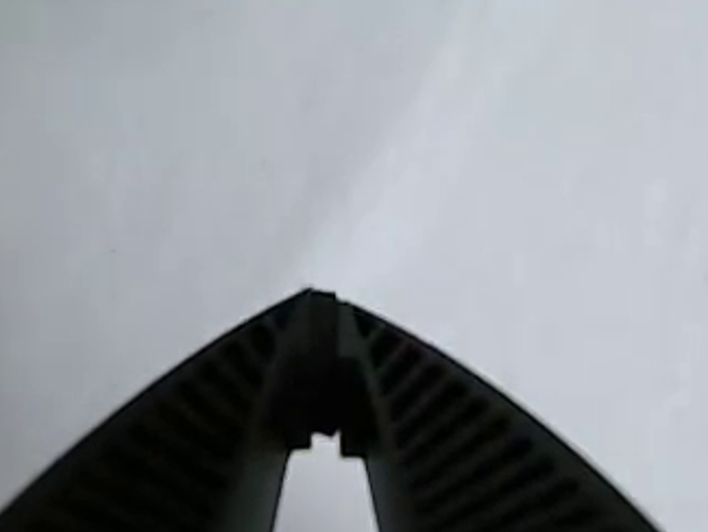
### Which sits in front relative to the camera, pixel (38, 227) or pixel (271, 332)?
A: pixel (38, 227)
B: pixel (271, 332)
B

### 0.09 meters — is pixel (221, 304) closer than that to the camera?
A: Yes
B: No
B

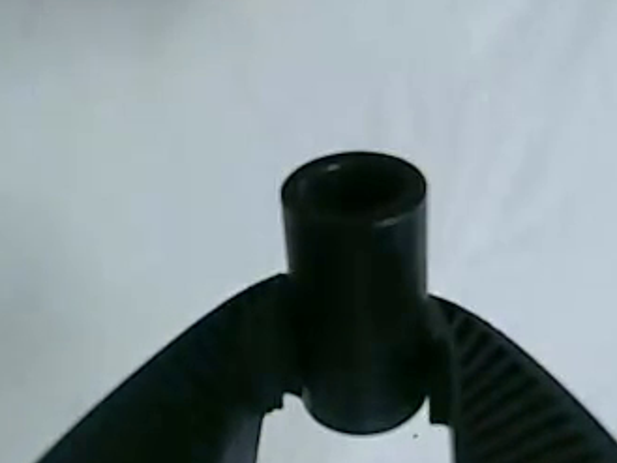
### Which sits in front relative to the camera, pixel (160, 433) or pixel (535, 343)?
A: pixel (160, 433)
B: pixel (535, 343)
A

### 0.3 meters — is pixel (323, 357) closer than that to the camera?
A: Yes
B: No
A

